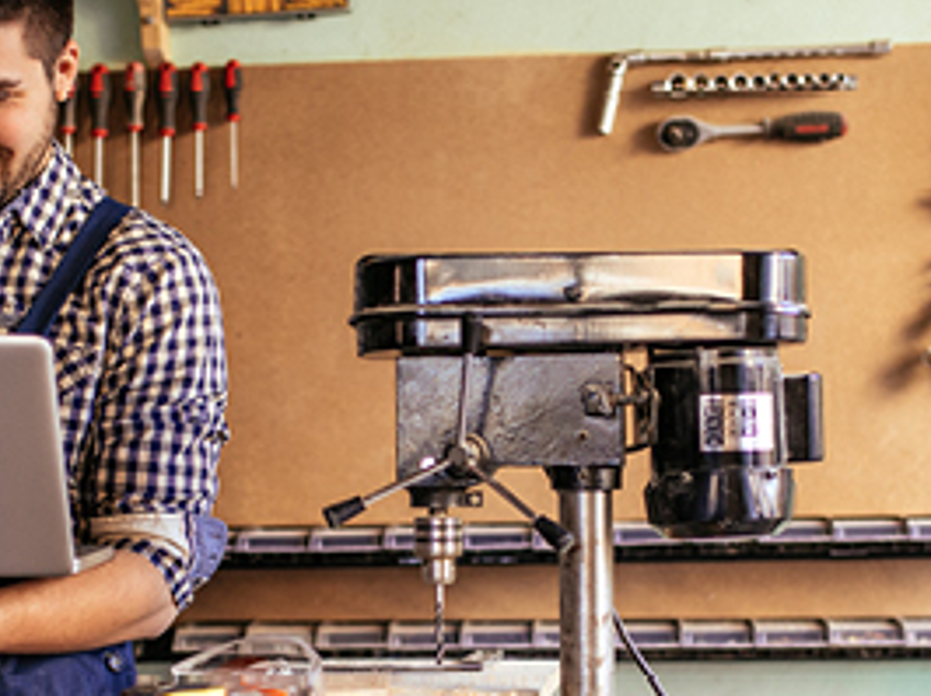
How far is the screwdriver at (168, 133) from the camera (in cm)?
312.3
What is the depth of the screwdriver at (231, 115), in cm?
310.0
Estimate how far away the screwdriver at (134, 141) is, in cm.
309.8
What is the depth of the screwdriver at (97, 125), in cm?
310.9
